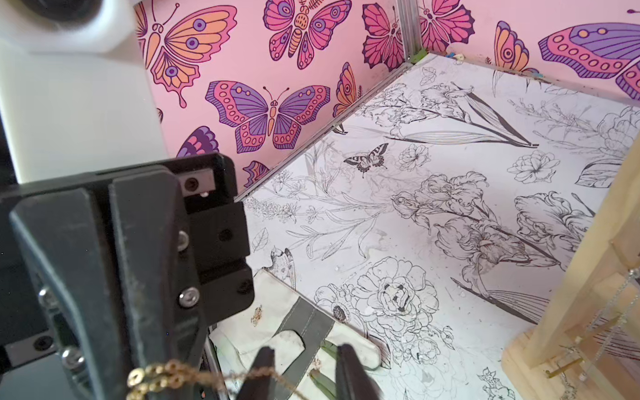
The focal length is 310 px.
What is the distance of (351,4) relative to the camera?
0.670 meters

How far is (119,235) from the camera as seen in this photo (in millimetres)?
79

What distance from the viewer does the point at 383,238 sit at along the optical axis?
493 mm

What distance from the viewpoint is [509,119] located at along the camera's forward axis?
54.2 cm

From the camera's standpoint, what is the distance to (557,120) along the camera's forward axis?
50.8 cm

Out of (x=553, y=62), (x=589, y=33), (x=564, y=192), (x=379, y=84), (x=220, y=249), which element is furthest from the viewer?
(x=379, y=84)

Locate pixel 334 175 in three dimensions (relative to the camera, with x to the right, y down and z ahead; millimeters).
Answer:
(28, -47, 612)

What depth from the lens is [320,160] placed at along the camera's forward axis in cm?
65.6

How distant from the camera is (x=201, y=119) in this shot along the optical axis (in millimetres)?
614

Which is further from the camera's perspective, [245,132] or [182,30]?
[245,132]

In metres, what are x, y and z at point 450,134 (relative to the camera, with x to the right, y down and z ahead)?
(0.235, -0.113, 0.569)

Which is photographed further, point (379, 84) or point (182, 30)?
point (379, 84)

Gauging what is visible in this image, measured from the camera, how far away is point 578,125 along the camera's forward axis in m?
0.489

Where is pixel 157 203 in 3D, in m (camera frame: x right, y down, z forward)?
(-0.049, 0.001, 0.090)

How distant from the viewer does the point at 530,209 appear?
1.446 feet

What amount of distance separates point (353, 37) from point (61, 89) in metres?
0.715

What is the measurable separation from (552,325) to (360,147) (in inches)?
17.14

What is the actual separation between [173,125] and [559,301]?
61.9 cm

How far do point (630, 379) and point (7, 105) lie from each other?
15.26 inches

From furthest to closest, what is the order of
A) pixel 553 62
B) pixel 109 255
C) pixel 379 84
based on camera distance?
pixel 379 84 → pixel 553 62 → pixel 109 255

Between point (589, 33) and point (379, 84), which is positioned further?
point (379, 84)

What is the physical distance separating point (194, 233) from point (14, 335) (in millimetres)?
64

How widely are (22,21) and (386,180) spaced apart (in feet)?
1.719
